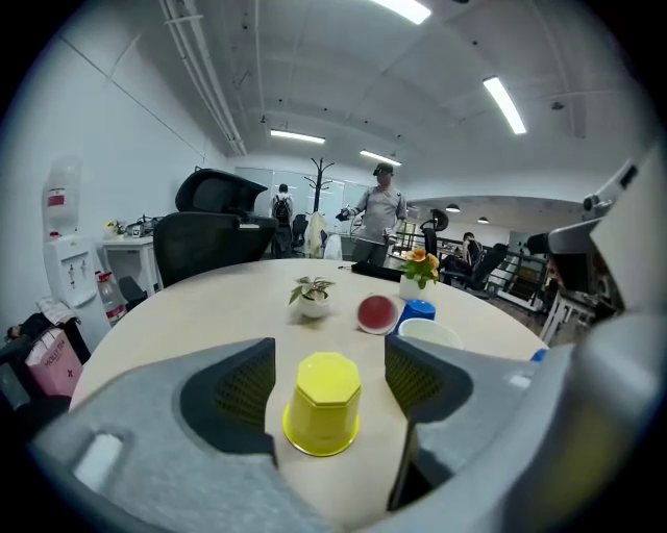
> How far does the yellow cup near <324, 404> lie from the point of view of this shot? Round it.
8 cm
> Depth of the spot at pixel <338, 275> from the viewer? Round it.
59 cm
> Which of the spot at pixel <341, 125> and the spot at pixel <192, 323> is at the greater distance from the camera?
the spot at pixel <341, 125>
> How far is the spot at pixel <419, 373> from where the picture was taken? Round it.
7 cm
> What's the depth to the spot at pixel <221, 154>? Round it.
298 cm
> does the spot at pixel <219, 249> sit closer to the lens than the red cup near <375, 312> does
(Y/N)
N
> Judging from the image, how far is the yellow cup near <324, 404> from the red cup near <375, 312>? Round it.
20 cm
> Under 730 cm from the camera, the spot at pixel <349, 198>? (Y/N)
Y
